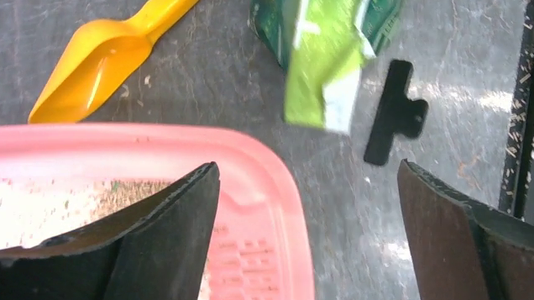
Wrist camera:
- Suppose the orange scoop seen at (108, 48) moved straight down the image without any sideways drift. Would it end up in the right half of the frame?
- no
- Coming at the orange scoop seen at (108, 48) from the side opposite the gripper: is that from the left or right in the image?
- left
